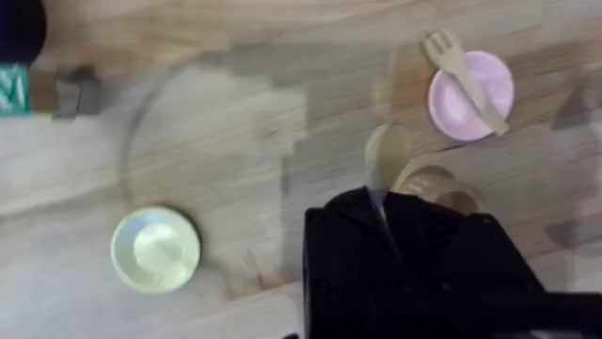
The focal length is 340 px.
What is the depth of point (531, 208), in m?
0.348
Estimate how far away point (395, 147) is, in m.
0.195
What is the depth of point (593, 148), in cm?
34.2
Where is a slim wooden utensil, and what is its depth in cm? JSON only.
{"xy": [442, 43], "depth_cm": 29.9}
